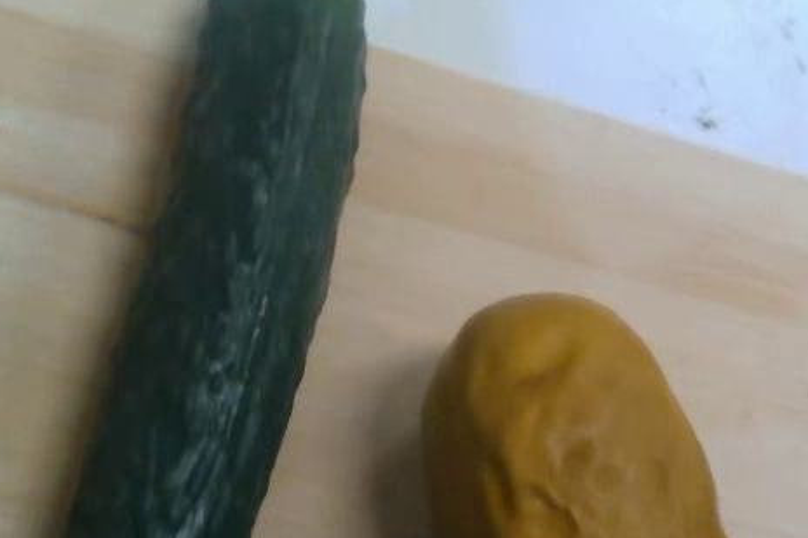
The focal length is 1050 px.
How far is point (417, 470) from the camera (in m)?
0.250
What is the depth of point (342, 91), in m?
0.240
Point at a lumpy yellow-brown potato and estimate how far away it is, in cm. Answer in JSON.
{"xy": [587, 497], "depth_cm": 20.1}
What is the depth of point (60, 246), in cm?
24.4
